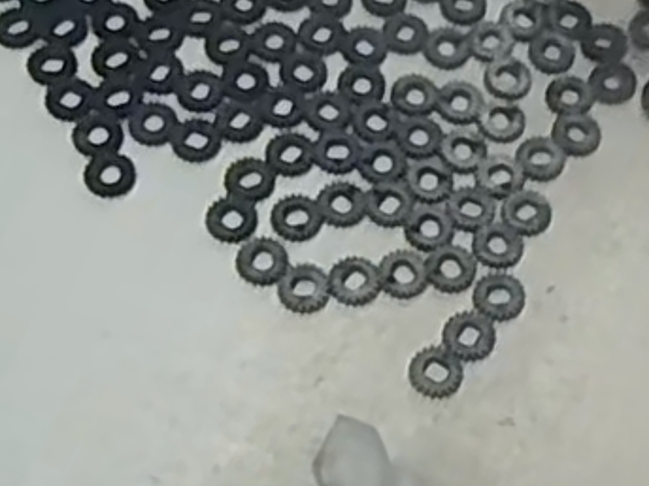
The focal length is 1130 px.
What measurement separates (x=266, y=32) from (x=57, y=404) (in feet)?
0.314

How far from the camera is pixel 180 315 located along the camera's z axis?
23.3 cm

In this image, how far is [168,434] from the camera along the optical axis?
222mm

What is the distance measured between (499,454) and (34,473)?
3.51 inches

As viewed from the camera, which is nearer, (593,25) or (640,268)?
(640,268)

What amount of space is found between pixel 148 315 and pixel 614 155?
0.106 m

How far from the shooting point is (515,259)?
0.777ft

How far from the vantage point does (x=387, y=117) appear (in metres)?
0.252

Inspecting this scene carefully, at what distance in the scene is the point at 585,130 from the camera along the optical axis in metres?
0.248

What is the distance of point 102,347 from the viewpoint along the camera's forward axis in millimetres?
230

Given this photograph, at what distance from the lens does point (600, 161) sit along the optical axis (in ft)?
0.807

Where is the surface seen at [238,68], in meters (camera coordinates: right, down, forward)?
(-0.019, -0.039, 0.258)

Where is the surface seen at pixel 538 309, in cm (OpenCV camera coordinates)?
(4.5, 1.4, 23.2)

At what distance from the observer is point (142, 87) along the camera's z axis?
0.256m

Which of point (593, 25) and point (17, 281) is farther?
point (593, 25)

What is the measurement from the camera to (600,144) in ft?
0.812

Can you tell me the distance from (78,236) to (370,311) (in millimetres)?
63

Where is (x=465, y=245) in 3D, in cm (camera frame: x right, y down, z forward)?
(3.0, 0.1, 23.8)

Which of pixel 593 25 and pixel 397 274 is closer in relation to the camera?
pixel 397 274

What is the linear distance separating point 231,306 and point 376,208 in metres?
0.037
